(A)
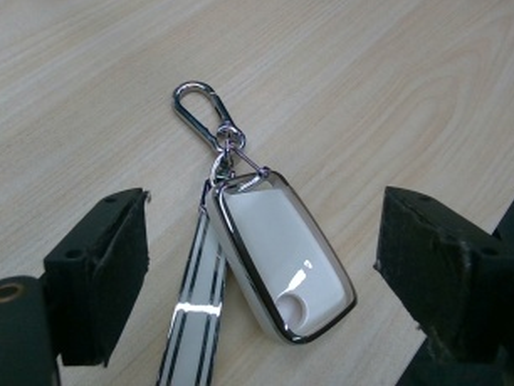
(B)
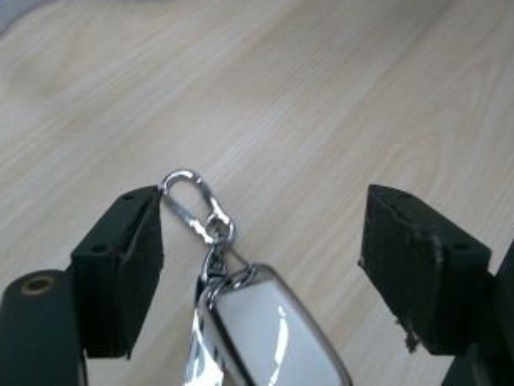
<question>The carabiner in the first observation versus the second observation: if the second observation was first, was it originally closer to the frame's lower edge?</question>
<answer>yes</answer>
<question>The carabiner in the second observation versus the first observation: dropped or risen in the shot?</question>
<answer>dropped</answer>
